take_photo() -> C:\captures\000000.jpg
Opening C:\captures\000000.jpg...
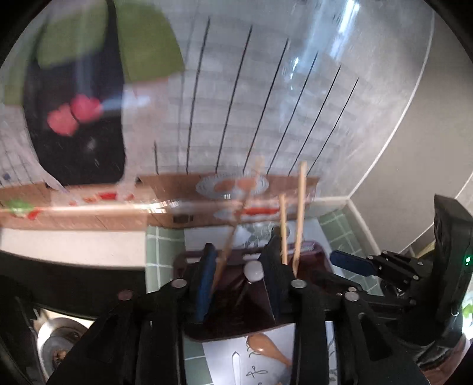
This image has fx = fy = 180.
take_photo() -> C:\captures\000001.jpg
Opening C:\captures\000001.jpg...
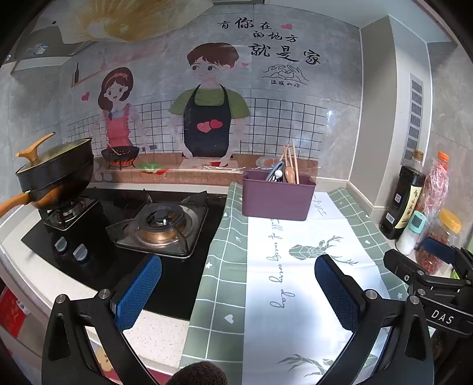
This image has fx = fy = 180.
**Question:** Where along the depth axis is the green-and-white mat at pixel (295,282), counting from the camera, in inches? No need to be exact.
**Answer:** 12

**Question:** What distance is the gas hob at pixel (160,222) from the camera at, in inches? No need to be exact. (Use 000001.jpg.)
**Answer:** 16

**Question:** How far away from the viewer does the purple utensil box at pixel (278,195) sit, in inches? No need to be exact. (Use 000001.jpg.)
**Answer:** 18

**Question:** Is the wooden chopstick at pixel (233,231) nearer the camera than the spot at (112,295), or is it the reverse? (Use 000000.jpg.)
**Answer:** spot at (112,295)

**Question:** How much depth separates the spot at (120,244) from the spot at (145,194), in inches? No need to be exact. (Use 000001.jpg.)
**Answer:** 9

